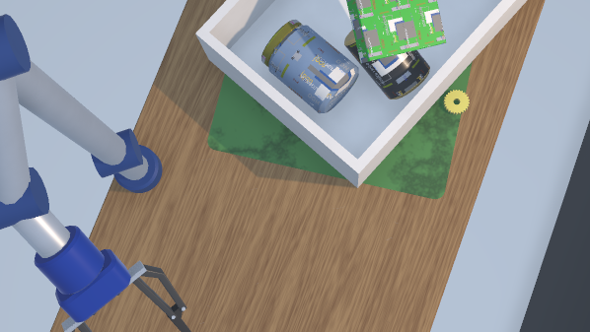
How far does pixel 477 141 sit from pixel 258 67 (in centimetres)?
34.0

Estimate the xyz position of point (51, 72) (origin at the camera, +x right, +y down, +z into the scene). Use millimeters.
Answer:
(-637, -246, 2185)

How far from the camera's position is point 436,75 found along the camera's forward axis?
1.142 metres

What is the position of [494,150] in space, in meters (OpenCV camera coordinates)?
(0.480, -0.038, 2.079)

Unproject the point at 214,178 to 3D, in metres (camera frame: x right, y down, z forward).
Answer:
(-0.120, 0.019, 1.256)

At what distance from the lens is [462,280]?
2027 mm

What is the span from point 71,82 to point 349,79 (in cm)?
118.3

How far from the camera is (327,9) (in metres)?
1.291

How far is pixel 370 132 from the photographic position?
125.2 cm

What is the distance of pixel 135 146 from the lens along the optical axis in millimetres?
1127

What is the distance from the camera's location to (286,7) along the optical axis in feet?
4.250

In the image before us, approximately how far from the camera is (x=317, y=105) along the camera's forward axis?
120.2 cm

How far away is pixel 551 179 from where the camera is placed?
205.8 centimetres

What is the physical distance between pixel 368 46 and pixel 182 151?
0.331 m

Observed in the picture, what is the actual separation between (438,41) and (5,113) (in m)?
0.613

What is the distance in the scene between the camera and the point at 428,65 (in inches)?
47.78

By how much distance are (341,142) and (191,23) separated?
299mm
